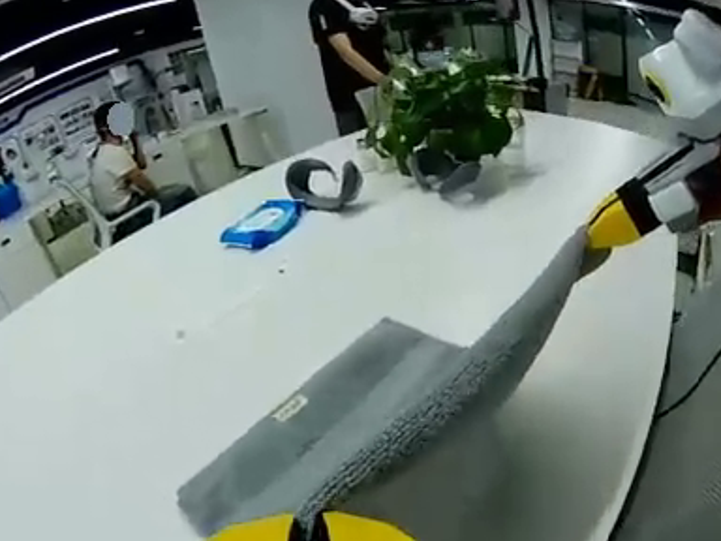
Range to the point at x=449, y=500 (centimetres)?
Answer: Around 30.1 cm.
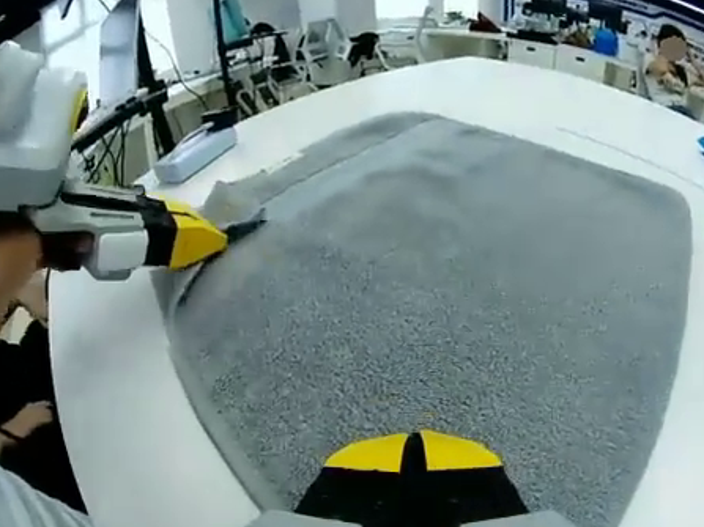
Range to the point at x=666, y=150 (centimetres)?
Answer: Around 30.1 cm.
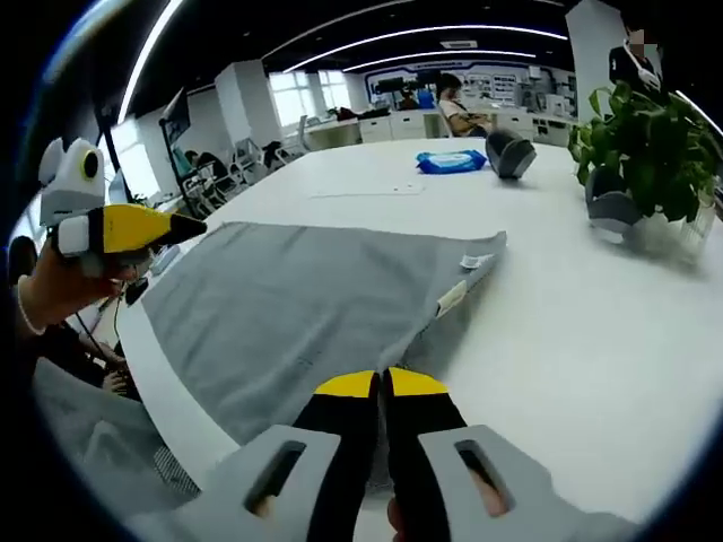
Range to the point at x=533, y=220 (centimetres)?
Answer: Around 32.3 cm.
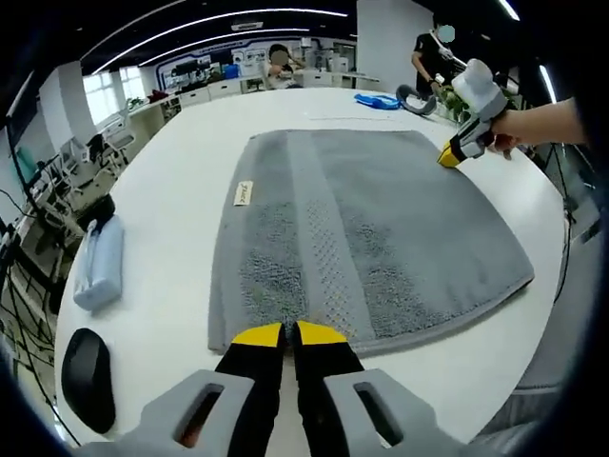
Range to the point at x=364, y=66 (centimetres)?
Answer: Around 253.5 cm.
